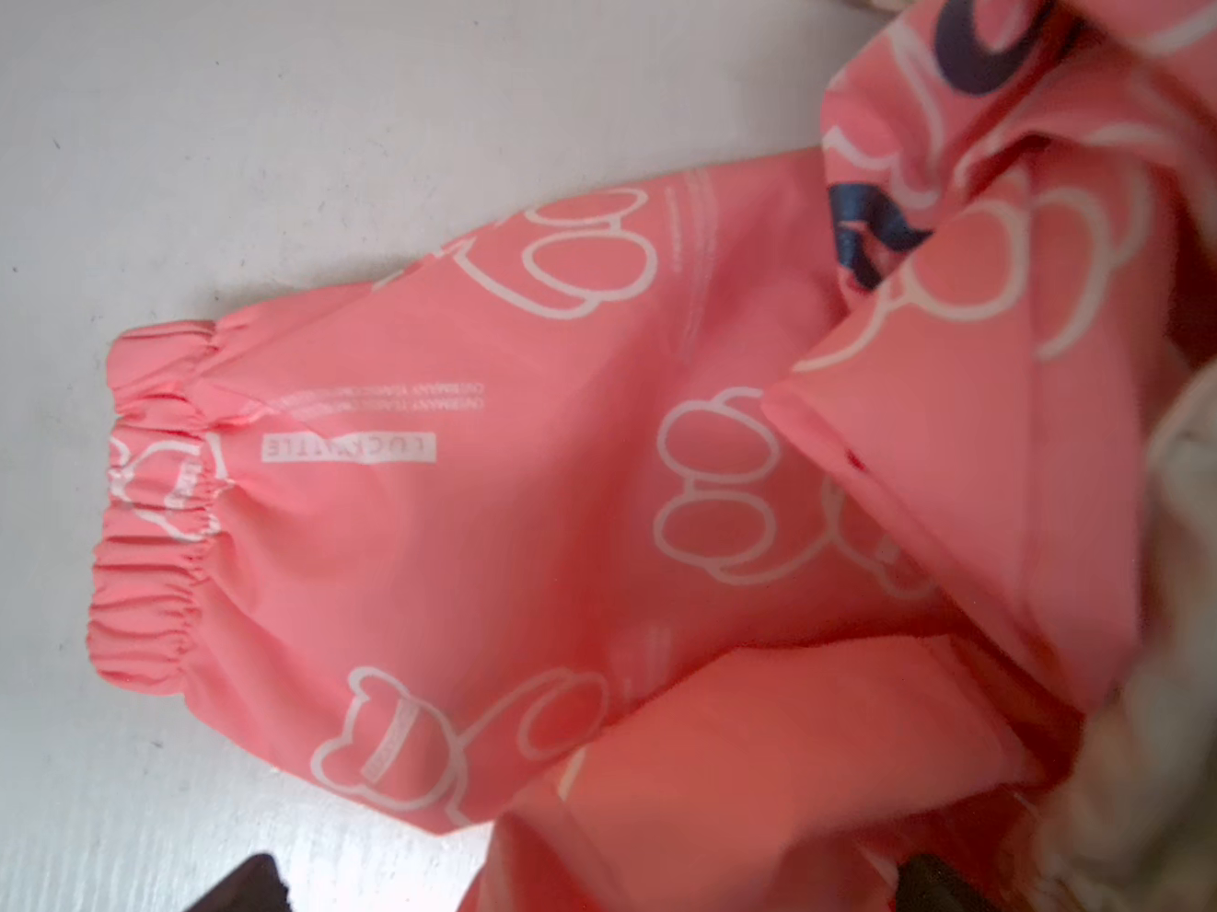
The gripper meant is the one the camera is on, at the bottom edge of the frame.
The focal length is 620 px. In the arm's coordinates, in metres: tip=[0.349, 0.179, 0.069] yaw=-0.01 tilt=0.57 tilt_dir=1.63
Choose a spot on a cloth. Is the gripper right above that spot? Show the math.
Cloth: pixel (531, 512)
Going straight down, the gripper lands at: (590, 785)
Offset right in the picture ≈ -0.013 m
Offset up in the picture ≈ 0.060 m
Picture right, in the arm's axes = (cos(yaw), sin(yaw)) = (cos(-0.01), sin(-0.01)) = (1.000, -0.010)
Picture up, in the arm's axes = (-sin(yaw), cos(yaw)) = (0.010, 1.000)
Move = offset right × picture right + offset up × picture up = -0.013 × (1.000, -0.010) + 0.060 × (0.010, 1.000) = (-0.012, 0.060) m
Goal = tip + move = (0.349, 0.179) + (-0.012, 0.060) = (0.337, 0.239) m
Length of the move = √((-0.012)² + 0.060²) = 0.061 m
Lined up (within 0.02 m)? 0.061 ≥ 0.02, so no
